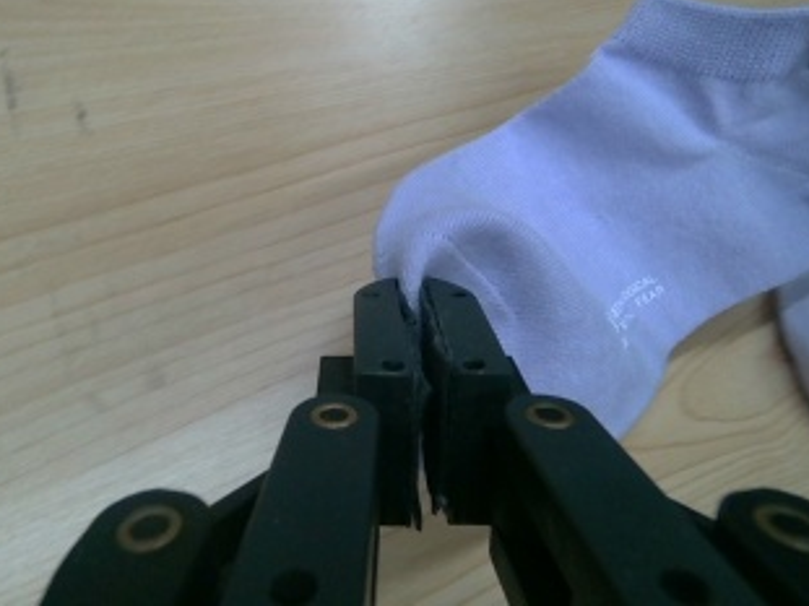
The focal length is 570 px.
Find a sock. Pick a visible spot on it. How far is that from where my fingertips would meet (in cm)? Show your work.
Where the fingertips would meet: pixel (399, 331), depth ≈ 11.4 cm
Sock: pixel (669, 188), depth ≈ 16.4 cm
Forward = object depth - fingertip depth = 16.4 - 11.4 = 5.0 cm
Right of the fingertips ≈ 8.3 cm
Down from the fingertips ≈ -3.8 cm
Straight-line distance = sqrt(forward^2 + right^2 + down^2) = sqrt(5.0^2 + 8.3^2 + (-3.8)^2) = 10.4 cm
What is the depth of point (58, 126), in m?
0.191
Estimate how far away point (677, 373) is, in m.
0.181
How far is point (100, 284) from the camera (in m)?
0.167
